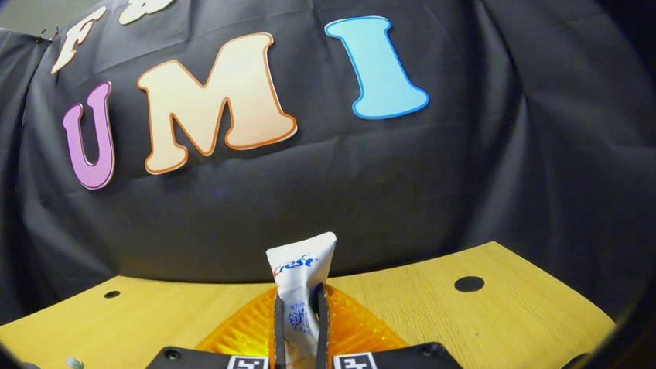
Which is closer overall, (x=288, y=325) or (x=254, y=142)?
(x=288, y=325)

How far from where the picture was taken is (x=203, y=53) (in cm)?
47.2

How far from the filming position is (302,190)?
0.493m

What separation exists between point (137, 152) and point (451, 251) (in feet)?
2.645

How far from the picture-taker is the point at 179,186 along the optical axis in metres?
0.493

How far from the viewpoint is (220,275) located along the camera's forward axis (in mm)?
505

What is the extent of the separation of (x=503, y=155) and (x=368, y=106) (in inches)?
13.83

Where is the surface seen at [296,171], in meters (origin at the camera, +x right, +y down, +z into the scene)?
(-0.062, -0.030, 0.492)

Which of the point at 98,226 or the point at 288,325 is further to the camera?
the point at 98,226

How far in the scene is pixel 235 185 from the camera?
1.619 feet

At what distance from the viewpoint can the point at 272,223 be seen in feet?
1.630

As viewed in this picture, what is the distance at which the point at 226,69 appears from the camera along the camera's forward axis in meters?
0.479

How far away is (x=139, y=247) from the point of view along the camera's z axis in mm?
500

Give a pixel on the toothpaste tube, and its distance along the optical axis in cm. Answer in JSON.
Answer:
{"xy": [302, 307], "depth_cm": 11.5}

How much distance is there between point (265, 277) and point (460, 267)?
1.325 feet

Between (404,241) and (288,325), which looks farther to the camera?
(404,241)

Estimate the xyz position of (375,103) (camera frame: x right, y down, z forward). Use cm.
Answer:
(10.1, -18.8, 48.3)
